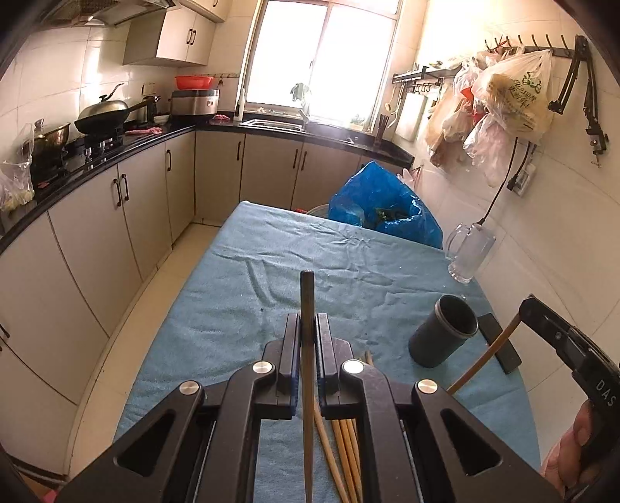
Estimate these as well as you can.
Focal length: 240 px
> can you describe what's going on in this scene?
this is a kitchen with pale cabinets and a dark countertop running along the left and back walls, with a bright window over the sink. a table with a cloth over it fills the middle, holding a few thin sticks, a dark cup and a plastic bag. dark gripper jaws reach in from the bottom with a stick upright between them, and another gripper held by a hand comes in from the right holding a stick too.
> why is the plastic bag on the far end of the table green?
it's not green, it's blue.
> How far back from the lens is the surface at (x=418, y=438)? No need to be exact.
The camera is 0.05 metres from the surface at (x=418, y=438).
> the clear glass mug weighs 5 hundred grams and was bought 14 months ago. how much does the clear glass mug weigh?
5 hundred grams
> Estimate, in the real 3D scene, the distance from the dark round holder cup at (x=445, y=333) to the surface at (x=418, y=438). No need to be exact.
Close to 0.29 metres.
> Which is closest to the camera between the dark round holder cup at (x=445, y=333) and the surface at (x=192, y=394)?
The surface at (x=192, y=394).
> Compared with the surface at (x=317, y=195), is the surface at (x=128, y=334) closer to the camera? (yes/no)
yes
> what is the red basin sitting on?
it's on top of the cooker-like appliance on the counter in the back corner.
